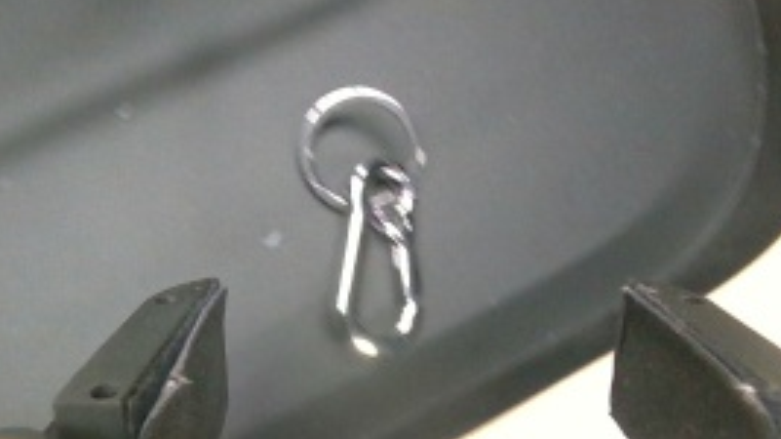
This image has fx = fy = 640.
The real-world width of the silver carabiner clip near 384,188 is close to two centimetres.
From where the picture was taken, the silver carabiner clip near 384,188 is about seventeen centimetres away.
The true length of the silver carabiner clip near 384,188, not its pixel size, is five centimetres.
